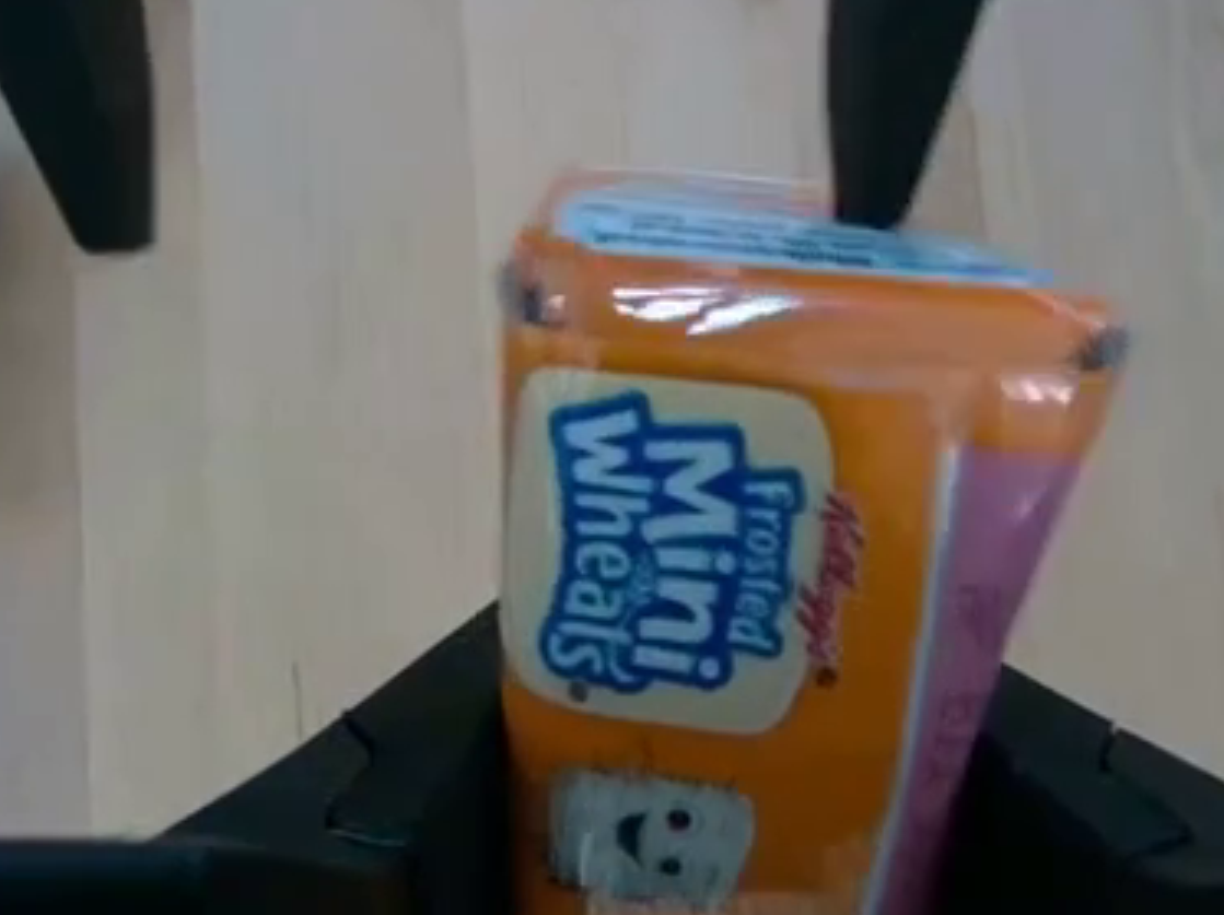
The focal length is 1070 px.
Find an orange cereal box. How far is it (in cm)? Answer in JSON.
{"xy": [812, 391], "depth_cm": 6.4}
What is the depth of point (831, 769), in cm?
7.0
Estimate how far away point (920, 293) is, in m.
0.065
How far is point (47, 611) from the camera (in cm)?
34.0
